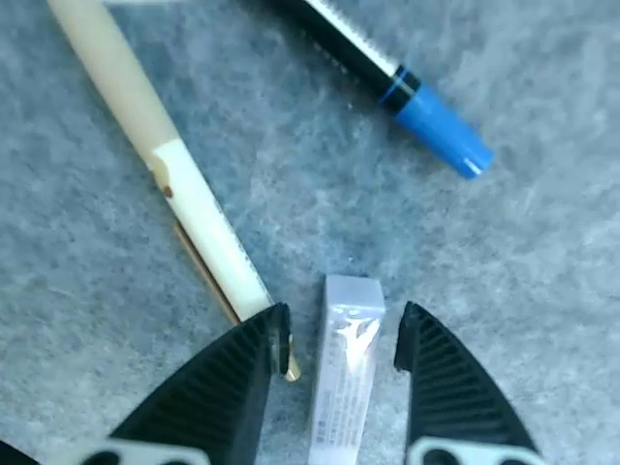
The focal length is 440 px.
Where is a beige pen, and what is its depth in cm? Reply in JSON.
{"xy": [155, 145], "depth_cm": 10.7}
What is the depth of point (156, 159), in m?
0.107
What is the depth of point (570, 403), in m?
0.147
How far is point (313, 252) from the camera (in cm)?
12.8
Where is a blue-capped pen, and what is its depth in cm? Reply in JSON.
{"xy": [426, 121], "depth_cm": 10.3}
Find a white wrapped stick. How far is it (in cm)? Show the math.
Location: (346, 358)
Edges: (316, 369), (373, 374)
Span in the image = √((373 − 316)² + (374 − 369)²) = 57 px
True span ≈ 1.6 cm
Distance from the camera = focal length × true span ÷ span in the image = 440 × 1.6 ÷ 57 = 12.4 cm
